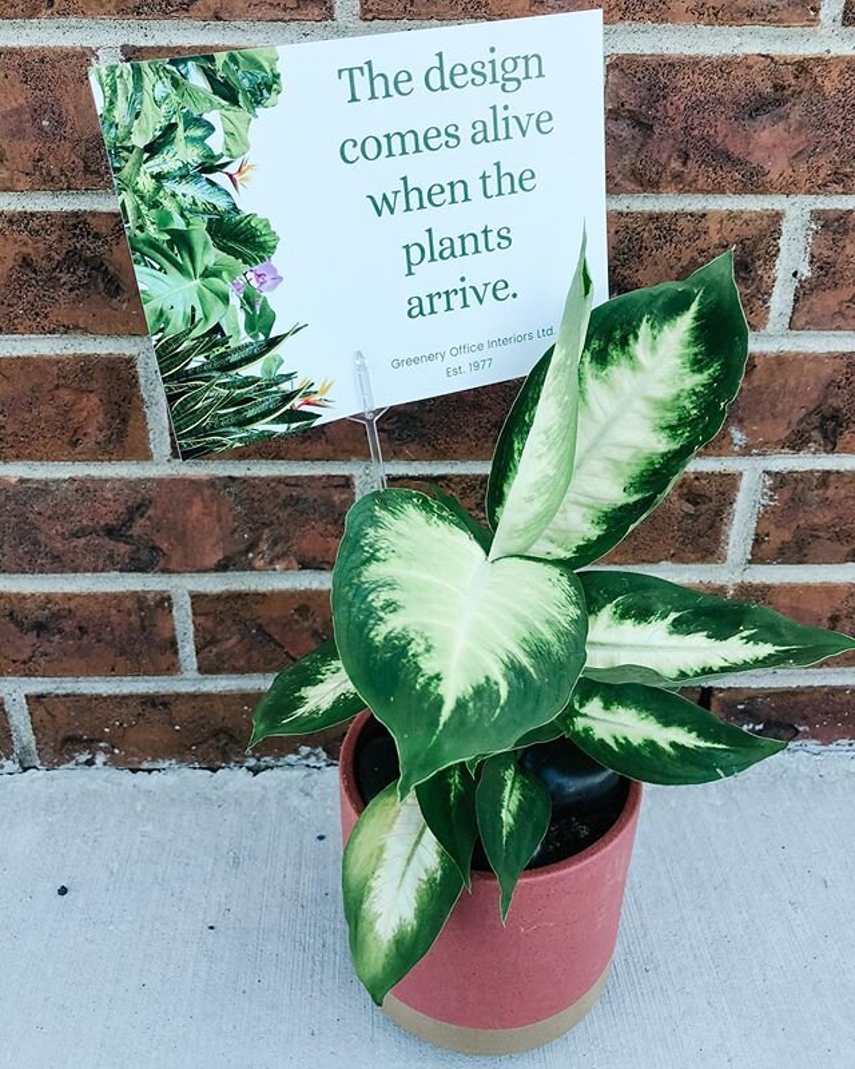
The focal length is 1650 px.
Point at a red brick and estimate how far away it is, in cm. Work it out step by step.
Location: (657, 533)
Edges: (390, 480), (727, 528)
Size in pixels = sqrt((727 - 390)^2 + (528 - 480)^2) = 340 px
Actual size ≈ 17.5 cm
Depth = focal length * actual size / size in pixels = 1650 * 17.5 / 340 = 84.9 cm
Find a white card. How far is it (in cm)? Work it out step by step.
Location: (362, 211)
Edges: (138, 267), (603, 147)
Size in pixels = sqrt((603 - 138)^2 + (267 - 147)^2) = 480 px
Actual size ≈ 20.5 cm
Depth = focal length * actual size / size in pixels = 1650 * 20.5 / 480 = 70.5 cm
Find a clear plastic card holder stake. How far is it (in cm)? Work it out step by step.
Location: (369, 418)
Edges: (358, 350), (381, 489)
Size in pixels = sqrt((381 - 358)^2 + (489 - 350)^2) = 141 px
Actual size ≈ 6.3 cm
Depth = focal length * actual size / size in pixels = 1650 * 6.3 / 141 = 73.7 cm
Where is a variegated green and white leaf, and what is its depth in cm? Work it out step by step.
Location: (541, 434)
Edges: (509, 555), (584, 242)
Size in pixels = sqrt((584 - 509)^2 + (555 - 242)^2) = 322 px
Actual size ≈ 12.5 cm
Depth = focal length * actual size / size in pixels = 1650 * 12.5 / 322 = 64.1 cm
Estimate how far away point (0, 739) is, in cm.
90.8
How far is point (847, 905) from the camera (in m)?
0.833
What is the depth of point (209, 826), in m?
0.878
